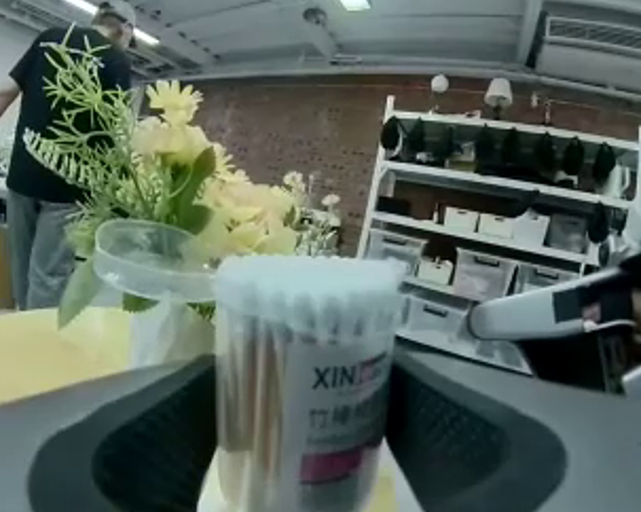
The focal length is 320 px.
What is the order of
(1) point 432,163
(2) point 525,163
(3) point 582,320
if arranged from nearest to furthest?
1. (3) point 582,320
2. (2) point 525,163
3. (1) point 432,163

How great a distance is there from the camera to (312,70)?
10.706 ft

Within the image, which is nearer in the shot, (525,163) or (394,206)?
(525,163)

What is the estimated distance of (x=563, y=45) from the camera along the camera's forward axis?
70.87 inches

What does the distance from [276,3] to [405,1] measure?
1.140 metres

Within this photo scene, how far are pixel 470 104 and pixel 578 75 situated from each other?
1024 millimetres

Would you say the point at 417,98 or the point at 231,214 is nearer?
the point at 231,214

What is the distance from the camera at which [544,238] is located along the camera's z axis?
205.8cm

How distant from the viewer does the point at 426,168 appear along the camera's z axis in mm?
2301

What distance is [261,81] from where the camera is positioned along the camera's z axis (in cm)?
367.1

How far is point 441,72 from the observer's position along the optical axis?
272.8cm

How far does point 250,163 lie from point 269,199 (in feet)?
12.495

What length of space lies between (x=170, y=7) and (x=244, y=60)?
4.257ft

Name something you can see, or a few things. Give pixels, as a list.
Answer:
- container (299, 388)

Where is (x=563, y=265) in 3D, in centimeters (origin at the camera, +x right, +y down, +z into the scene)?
(177.8, 12.3, 208.0)

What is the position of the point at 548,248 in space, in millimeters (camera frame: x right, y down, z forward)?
(1594, -6, 2011)

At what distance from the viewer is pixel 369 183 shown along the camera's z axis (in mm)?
3171

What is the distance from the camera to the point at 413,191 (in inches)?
114.58
